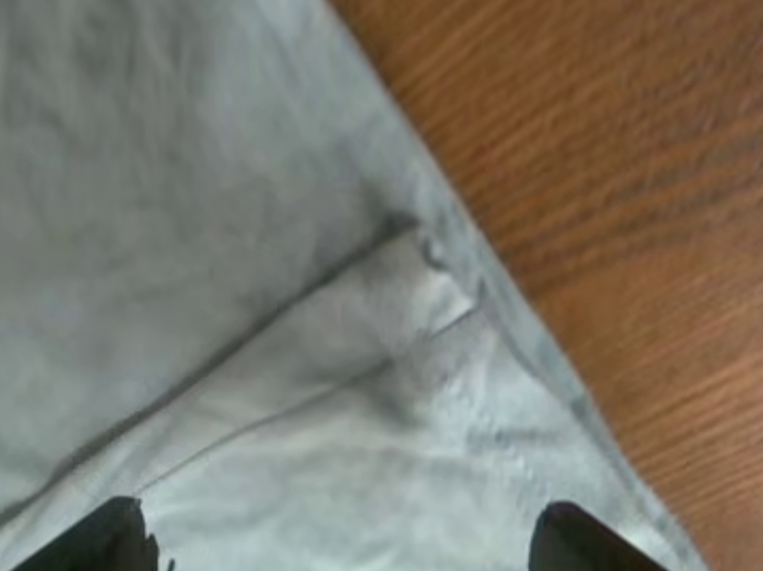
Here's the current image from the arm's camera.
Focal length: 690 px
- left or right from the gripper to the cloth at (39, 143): Left.
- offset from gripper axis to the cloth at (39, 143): Left: 0.082 meters, up: 0.028 meters.
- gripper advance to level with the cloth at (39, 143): 0.113 meters.
